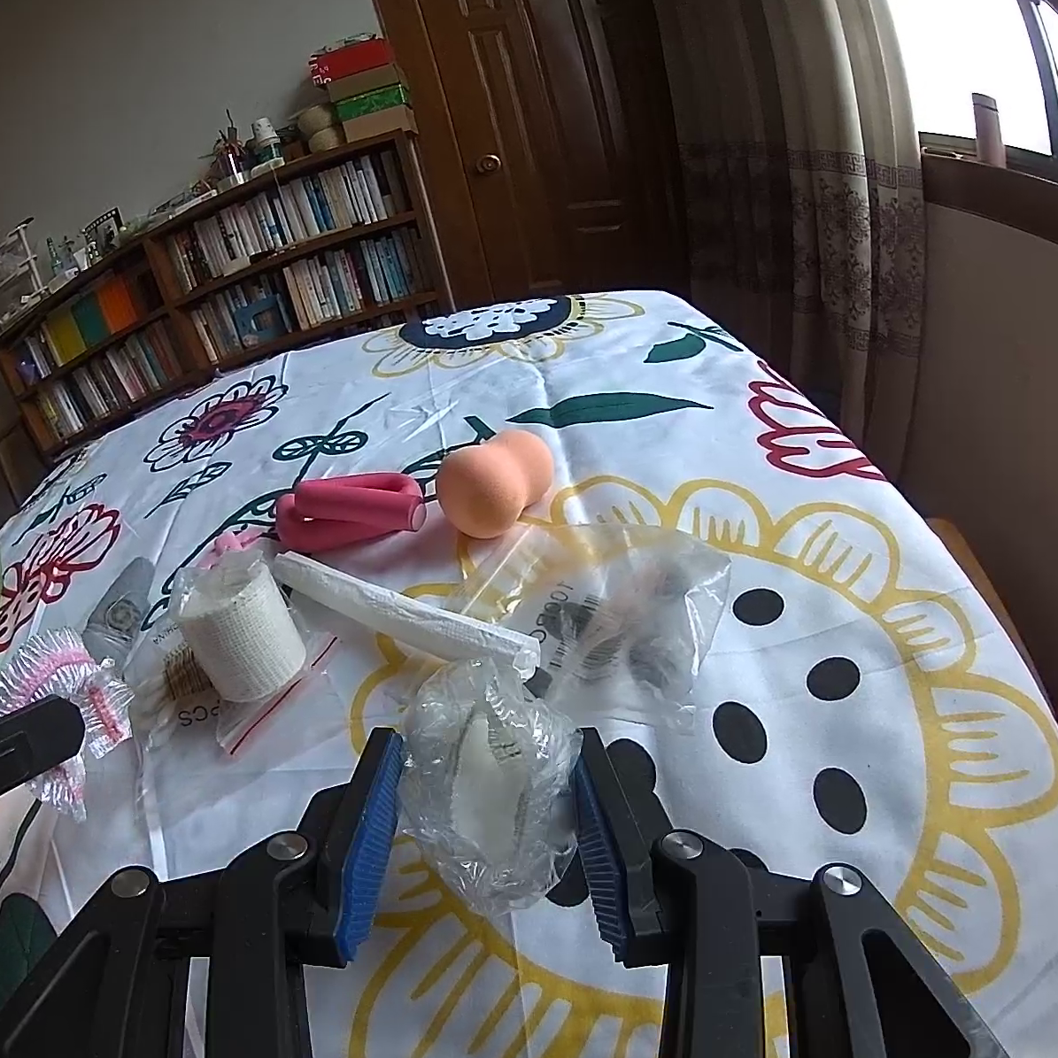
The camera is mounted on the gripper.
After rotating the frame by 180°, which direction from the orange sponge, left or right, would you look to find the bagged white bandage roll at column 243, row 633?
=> Right
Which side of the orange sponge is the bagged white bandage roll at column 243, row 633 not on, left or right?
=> Right
